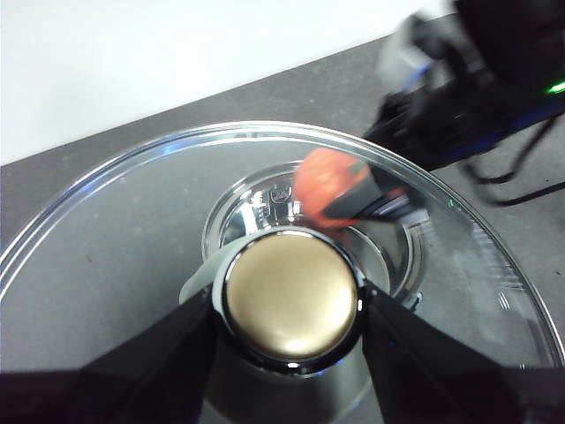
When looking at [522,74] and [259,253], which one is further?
[522,74]

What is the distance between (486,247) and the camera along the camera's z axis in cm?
20.6

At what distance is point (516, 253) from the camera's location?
57.5 centimetres

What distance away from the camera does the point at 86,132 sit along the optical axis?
769 millimetres

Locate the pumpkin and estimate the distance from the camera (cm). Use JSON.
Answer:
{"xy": [327, 185], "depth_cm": 23.5}

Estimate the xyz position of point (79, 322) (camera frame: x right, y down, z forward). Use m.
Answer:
(-0.224, 0.118, 0.430)

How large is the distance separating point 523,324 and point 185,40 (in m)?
0.746

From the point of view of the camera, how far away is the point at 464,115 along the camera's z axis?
0.835 ft

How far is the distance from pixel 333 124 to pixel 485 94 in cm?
55.7

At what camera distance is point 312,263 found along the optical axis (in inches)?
4.59

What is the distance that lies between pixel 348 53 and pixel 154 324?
3.253 feet

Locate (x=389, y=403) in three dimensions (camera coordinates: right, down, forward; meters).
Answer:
(0.026, 0.050, 0.106)

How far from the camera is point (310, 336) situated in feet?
0.347

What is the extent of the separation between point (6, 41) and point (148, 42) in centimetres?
21.7

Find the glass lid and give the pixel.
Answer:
[116, 230]

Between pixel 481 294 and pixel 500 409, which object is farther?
pixel 481 294

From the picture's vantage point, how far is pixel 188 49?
772 mm

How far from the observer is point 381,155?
0.223m

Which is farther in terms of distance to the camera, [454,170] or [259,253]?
[454,170]
